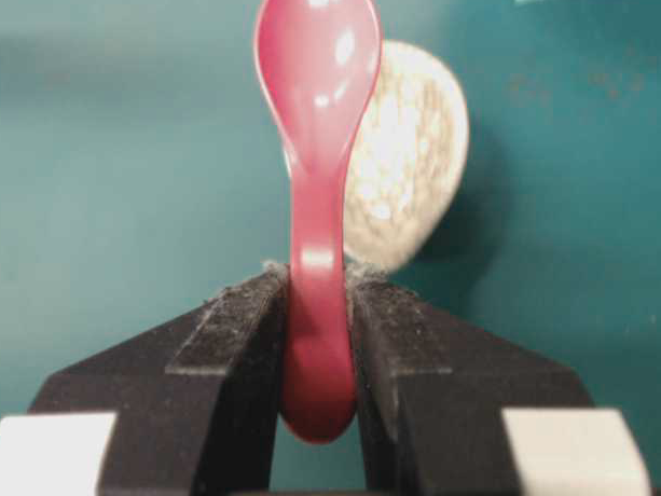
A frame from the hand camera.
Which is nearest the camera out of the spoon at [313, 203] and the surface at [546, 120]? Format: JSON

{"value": "spoon at [313, 203]"}

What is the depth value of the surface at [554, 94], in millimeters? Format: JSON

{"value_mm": 269}

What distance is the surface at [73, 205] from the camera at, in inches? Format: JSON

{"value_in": 11.2}

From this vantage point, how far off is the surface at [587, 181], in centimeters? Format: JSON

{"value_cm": 24.7}

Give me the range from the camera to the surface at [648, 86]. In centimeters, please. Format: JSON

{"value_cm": 26.3}

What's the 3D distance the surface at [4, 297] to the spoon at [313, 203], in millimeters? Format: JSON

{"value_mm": 164}

